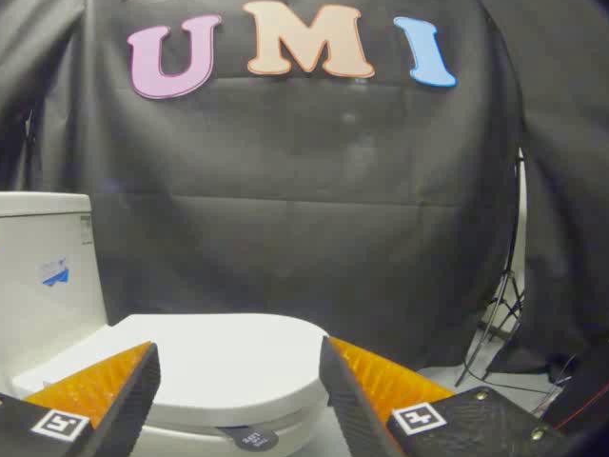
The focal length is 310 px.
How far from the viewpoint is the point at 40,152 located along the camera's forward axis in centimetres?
63.2

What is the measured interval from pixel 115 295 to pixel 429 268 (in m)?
0.91

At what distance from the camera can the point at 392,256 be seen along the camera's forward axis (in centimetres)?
80.8

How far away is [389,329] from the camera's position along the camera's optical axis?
32.97 inches

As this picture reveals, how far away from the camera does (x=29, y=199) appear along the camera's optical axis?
356 mm

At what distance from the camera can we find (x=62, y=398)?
6.6cm

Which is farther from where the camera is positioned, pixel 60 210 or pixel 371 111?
pixel 371 111

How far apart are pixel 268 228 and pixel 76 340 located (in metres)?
0.54

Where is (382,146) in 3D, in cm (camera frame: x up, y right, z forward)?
(24.9, 21.6, 80.0)

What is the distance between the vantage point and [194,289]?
78.4 centimetres

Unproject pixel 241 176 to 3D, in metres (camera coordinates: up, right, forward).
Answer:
(0.152, -0.158, 0.770)

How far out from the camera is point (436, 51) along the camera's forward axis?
802 mm

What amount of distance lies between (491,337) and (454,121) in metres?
1.19

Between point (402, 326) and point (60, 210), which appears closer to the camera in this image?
point (60, 210)

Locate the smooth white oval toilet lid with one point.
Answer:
(224,367)

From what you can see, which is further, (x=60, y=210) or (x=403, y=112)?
(x=403, y=112)

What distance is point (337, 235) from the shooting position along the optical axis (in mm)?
791

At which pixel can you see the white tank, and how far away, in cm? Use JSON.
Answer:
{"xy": [14, 283], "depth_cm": 31.5}

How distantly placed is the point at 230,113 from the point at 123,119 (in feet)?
1.06
